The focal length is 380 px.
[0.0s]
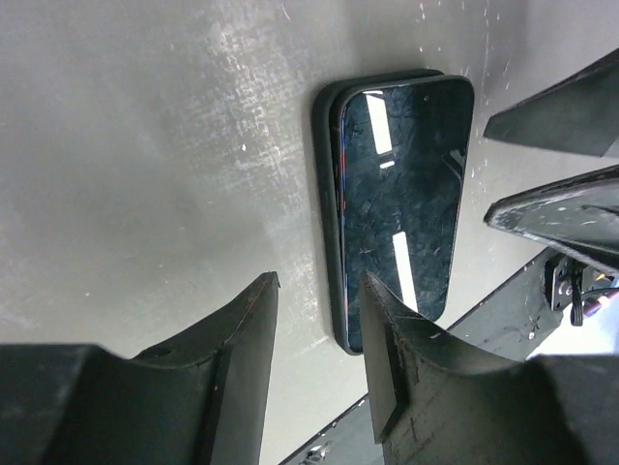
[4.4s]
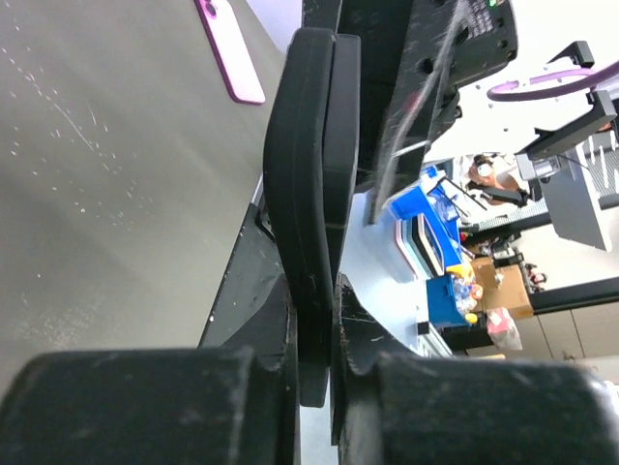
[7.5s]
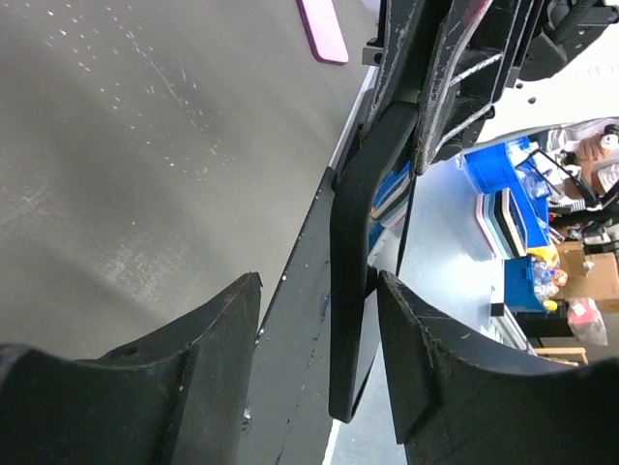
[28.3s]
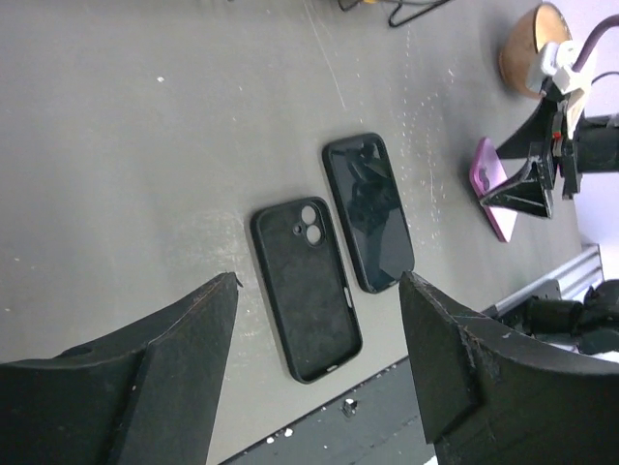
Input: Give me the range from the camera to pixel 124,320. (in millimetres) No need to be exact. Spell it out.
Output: Two hundred forty-seven millimetres.
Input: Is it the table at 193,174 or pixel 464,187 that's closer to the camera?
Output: The table at 193,174.
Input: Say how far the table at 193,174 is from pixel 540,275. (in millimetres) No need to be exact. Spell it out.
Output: Five hundred fifty-one millimetres.
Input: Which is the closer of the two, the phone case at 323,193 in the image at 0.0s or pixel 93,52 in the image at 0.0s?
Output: Pixel 93,52 in the image at 0.0s.
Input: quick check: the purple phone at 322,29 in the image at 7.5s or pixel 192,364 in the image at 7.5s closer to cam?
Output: Pixel 192,364 in the image at 7.5s.
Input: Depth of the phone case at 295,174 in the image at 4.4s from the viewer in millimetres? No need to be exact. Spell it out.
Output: Eighty millimetres.
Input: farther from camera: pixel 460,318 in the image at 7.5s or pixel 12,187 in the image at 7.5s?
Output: Pixel 460,318 in the image at 7.5s.
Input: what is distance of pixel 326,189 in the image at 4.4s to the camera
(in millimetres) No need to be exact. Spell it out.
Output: Eighty-nine millimetres.
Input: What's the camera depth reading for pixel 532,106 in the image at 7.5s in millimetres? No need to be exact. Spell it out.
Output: Three hundred sixty-eight millimetres.
